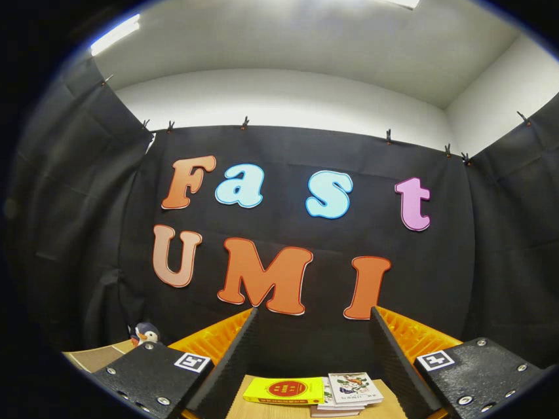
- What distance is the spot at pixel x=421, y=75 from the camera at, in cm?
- about 153.7 cm
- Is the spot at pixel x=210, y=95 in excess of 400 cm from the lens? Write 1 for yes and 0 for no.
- 0
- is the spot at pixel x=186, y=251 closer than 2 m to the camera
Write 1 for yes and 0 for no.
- 1
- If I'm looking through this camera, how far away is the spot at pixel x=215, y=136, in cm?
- about 120.8 cm
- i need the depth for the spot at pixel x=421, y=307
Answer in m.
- about 0.670 m
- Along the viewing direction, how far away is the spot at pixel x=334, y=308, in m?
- about 0.739 m
